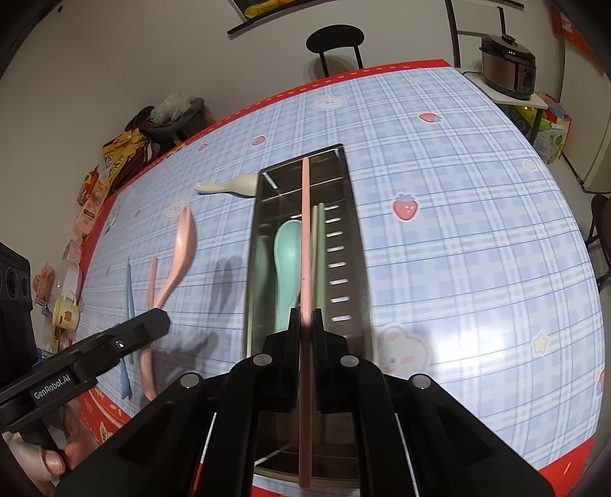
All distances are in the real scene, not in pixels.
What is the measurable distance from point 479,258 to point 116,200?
37.91 inches

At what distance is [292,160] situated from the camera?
0.23 m

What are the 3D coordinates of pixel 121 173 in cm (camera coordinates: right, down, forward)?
(-79.0, -34.7, 74.2)

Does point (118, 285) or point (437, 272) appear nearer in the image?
point (437, 272)

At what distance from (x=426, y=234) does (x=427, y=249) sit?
1.4 cm

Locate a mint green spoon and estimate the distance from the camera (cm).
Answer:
(287, 264), 19.8 cm

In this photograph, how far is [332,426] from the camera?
14.5 cm

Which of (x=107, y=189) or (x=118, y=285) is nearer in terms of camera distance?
(x=118, y=285)

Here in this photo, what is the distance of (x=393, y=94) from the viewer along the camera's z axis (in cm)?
28.9

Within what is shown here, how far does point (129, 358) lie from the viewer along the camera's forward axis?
26.5cm

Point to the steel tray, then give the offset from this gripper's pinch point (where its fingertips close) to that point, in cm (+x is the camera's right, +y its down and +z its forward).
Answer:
[353, 237], offset (3.5, -4.8, 3.7)

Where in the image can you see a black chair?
(336,42)

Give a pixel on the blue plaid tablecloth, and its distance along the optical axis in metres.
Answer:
(458, 229), 0.172 metres

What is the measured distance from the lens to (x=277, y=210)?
0.24 metres

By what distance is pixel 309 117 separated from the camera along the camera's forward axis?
0.33 meters

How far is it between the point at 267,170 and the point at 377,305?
0.572 feet

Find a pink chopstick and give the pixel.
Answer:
(304, 229)

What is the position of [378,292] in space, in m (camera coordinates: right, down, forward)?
(0.060, 0.031, 0.181)

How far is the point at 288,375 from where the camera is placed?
0.242 ft

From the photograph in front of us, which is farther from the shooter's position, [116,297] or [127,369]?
[116,297]

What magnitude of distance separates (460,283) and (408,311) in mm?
49

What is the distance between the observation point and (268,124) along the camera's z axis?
37.5 centimetres
